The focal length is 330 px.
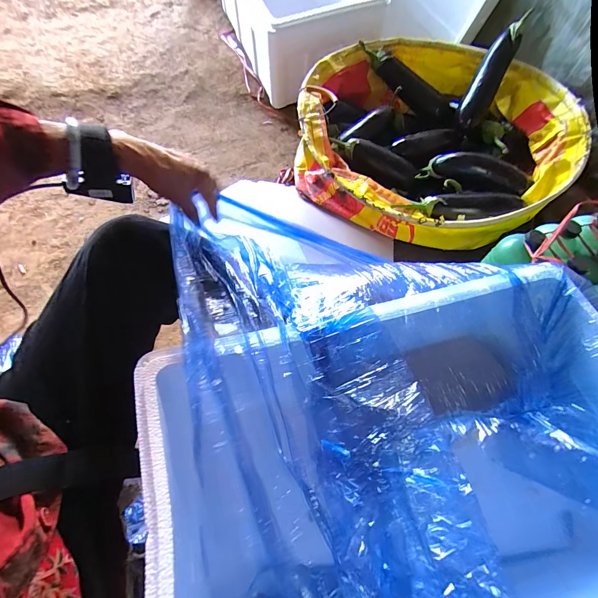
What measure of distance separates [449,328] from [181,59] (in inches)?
51.08

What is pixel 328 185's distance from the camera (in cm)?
83.1

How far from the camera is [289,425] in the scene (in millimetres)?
319

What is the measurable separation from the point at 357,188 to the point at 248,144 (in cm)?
44.7

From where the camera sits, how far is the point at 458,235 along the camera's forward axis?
761 mm

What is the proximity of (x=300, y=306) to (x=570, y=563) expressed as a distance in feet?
1.491

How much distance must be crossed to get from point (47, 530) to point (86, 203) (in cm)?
87.9

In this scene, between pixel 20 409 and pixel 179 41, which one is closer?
pixel 20 409

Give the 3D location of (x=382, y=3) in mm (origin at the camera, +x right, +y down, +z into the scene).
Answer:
(221, -783, 899)

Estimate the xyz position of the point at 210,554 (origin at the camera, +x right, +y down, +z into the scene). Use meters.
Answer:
(-0.074, 0.214, 0.275)

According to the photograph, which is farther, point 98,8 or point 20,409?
point 98,8

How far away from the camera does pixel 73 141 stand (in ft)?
1.035

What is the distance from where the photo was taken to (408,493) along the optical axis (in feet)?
0.999

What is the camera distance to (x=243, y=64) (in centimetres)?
113.1

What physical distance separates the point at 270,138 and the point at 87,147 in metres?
0.775

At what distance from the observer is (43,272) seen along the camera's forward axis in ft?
2.648

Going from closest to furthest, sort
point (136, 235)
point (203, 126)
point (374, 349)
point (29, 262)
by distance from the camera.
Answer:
1. point (374, 349)
2. point (136, 235)
3. point (29, 262)
4. point (203, 126)

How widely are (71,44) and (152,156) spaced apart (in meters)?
1.267

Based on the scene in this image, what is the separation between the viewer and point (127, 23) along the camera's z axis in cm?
122.4

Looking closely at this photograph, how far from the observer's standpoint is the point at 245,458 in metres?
0.281

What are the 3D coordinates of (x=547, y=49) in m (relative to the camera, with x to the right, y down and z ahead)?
(0.612, -0.613, 0.837)

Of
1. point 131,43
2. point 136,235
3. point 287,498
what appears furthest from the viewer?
point 131,43
